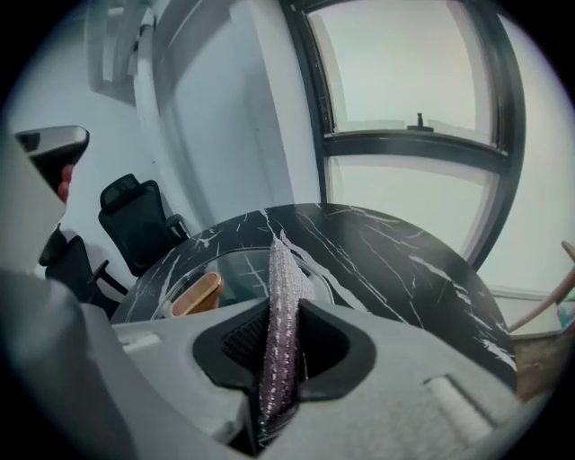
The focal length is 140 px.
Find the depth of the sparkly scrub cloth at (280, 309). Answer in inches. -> 3.7 inches from the camera.
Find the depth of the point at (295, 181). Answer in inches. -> 18.0 inches from the camera.
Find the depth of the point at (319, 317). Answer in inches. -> 2.9 inches from the camera.
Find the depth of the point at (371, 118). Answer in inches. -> 17.6 inches from the camera.
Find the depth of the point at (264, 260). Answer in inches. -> 10.3 inches from the camera.
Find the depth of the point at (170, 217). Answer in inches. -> 24.9 inches from the camera.
